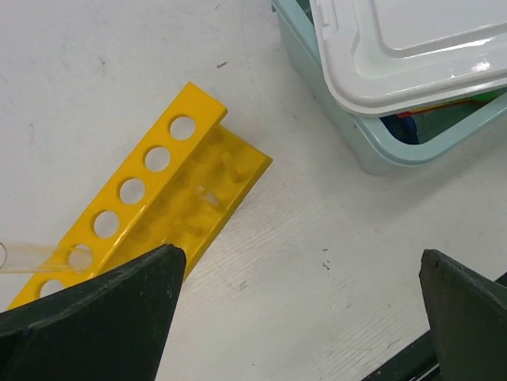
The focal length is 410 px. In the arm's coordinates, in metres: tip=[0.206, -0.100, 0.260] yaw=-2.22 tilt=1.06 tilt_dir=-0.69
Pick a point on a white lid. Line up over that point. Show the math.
White lid: at (430, 40)
Spot straight below the gripper: (292, 272)
Gap right in the image: about 0.085 m
Gap up in the image: about 0.145 m
Image right, in the arm's axes = (cos(yaw), sin(yaw)) = (cos(-2.22), sin(-2.22)) = (-0.605, -0.797)
Image up, in the arm's axes = (-sin(yaw), cos(yaw)) = (0.797, -0.605)
Move = gap right * image right + gap up * image up = 0.085 * (-0.605, -0.797) + 0.145 * (0.797, -0.605) = (0.064, -0.155) m
Target = tip + move = (0.206, -0.100) + (0.064, -0.155) = (0.270, -0.255) m
Distance to move = sqrt(0.064^2 + (-0.155)^2) = 0.168 m
Lined up to begin with (within 0.02 m)? 0.168 >= 0.02, so no
